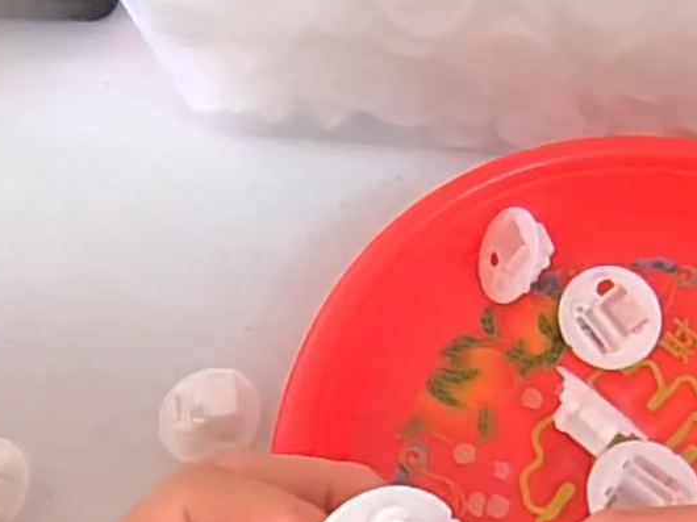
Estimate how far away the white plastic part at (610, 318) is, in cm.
29.1
